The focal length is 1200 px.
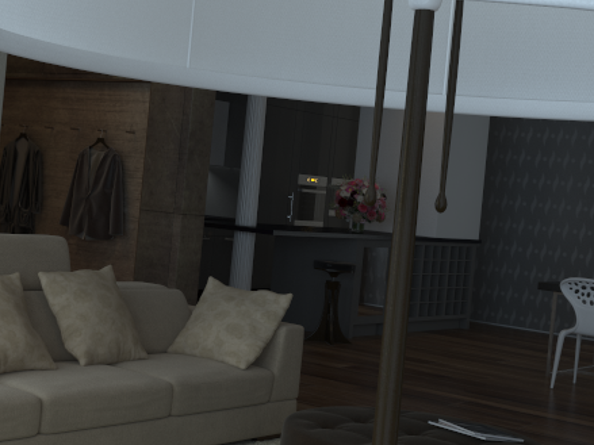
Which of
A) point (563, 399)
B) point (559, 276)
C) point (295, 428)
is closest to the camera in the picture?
point (295, 428)

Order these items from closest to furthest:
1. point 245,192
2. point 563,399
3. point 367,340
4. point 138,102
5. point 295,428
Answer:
point 295,428, point 563,399, point 138,102, point 245,192, point 367,340

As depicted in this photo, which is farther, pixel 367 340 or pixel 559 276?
pixel 559 276

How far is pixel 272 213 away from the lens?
1348cm

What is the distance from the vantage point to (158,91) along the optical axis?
29.0 ft

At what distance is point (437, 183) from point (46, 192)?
407 centimetres

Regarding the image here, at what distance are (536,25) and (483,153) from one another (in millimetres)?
11491

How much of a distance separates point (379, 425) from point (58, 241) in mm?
4941

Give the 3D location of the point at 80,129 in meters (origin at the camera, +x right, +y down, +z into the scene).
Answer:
(-1.72, -0.74, 9.43)

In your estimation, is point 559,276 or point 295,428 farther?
point 559,276

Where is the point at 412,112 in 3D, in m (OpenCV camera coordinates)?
(0.08, -0.08, 0.88)

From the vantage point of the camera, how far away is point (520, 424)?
24.1ft

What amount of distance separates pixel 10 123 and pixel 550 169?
6.07m

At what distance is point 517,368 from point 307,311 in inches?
80.9

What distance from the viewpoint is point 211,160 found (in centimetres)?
1316

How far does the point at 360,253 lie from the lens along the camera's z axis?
1084 centimetres

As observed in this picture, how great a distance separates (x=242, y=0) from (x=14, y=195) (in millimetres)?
8900

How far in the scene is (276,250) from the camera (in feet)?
37.0

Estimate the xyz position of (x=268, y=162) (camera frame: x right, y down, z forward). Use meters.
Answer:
(-0.32, -0.66, 13.33)

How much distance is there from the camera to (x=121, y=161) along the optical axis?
9169 mm

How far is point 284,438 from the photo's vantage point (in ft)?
15.5

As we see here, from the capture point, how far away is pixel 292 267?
1116 cm
